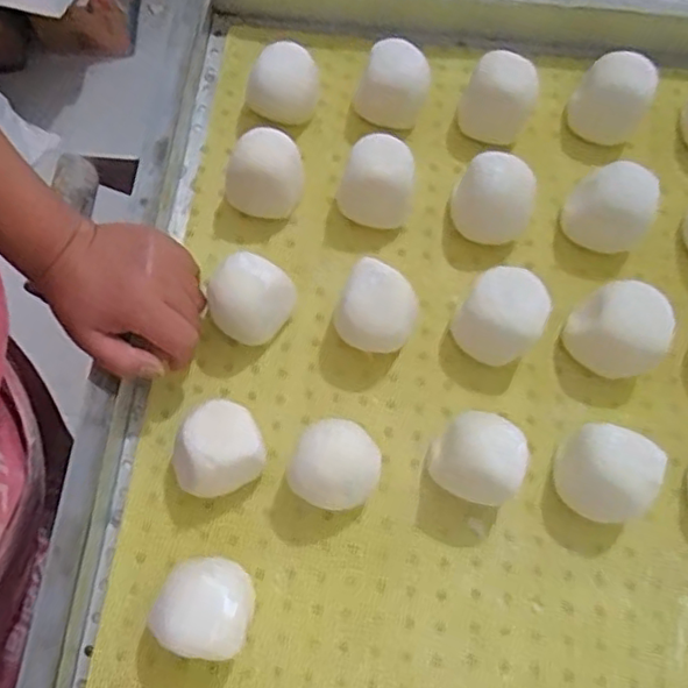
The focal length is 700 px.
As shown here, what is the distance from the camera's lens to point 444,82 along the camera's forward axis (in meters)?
0.629

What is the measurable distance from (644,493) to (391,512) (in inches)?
6.28

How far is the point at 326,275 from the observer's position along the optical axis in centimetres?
54.4

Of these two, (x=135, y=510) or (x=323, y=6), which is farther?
(x=323, y=6)

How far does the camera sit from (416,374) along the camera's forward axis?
0.523 m

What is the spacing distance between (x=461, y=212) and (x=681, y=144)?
0.659 ft

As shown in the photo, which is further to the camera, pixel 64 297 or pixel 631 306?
pixel 631 306

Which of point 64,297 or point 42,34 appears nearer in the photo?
point 64,297

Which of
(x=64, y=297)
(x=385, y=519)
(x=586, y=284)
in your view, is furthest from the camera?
(x=586, y=284)

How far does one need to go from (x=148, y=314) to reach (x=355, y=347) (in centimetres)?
15.5

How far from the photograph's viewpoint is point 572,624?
18.46 inches

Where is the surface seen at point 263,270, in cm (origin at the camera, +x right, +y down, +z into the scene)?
(-5.5, -5.0, 47.1)

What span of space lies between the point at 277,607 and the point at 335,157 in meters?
0.347

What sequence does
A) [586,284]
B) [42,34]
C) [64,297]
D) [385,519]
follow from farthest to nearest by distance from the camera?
[42,34] → [586,284] → [385,519] → [64,297]

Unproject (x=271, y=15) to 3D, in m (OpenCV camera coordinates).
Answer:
(-0.066, -0.297, 0.626)

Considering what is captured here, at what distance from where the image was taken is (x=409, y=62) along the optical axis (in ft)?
1.841

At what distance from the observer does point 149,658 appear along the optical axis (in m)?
0.445

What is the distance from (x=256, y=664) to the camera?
1.468 feet

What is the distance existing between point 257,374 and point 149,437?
0.089 m

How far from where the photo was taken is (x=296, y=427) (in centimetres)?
50.6

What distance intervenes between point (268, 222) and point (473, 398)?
8.21 inches

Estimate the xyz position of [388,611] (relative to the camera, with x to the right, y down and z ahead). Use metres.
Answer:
(0.029, 0.176, 0.468)

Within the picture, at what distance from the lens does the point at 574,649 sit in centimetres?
46.4
